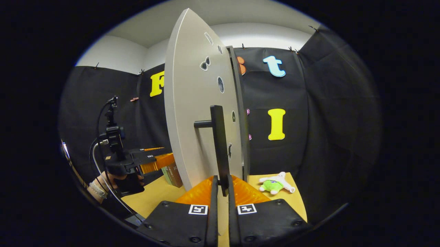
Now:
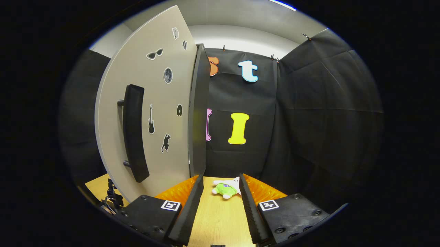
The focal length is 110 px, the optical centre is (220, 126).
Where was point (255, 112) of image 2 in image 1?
[289, 105]
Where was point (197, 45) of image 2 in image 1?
[227, 48]
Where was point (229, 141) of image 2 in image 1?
[269, 138]
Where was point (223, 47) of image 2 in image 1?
[242, 45]
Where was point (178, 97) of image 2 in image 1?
[232, 104]
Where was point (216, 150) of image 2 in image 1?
[257, 148]
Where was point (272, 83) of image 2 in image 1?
[298, 75]
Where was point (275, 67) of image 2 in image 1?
[296, 58]
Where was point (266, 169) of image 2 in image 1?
[305, 161]
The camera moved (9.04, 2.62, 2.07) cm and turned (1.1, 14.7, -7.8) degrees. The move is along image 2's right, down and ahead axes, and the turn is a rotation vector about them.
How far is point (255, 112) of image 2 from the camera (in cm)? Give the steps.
In image 1: (289, 105)
Lens distortion: too large to triangulate
Estimated depth ≈ 87.4 cm
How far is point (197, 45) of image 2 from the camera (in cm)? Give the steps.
In image 1: (227, 48)
Lens distortion: too large to triangulate
Estimated depth ≈ 36.0 cm
